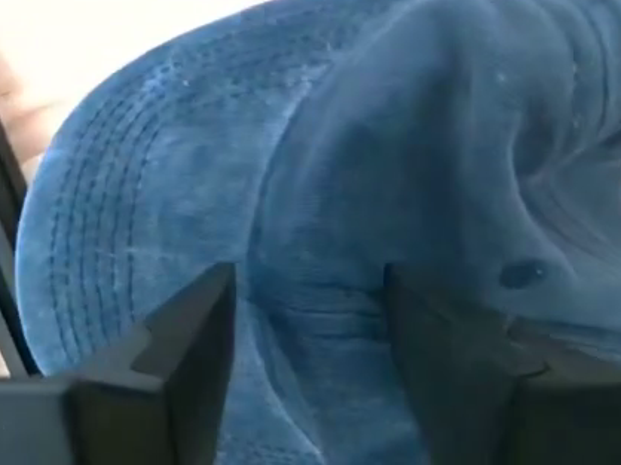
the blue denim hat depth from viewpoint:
10.1 centimetres.
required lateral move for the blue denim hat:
Right.
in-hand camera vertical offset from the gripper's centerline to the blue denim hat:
3.7 centimetres up.
